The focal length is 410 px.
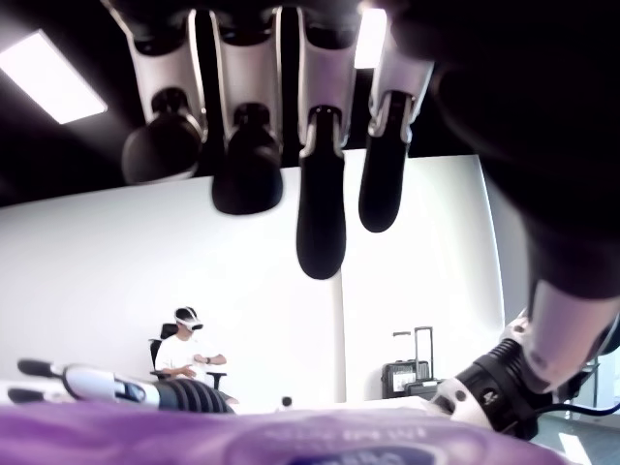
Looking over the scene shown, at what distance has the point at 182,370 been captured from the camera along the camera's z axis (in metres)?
2.64

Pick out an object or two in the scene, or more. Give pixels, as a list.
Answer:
- seated person (189, 353)
- purple pack (290, 440)
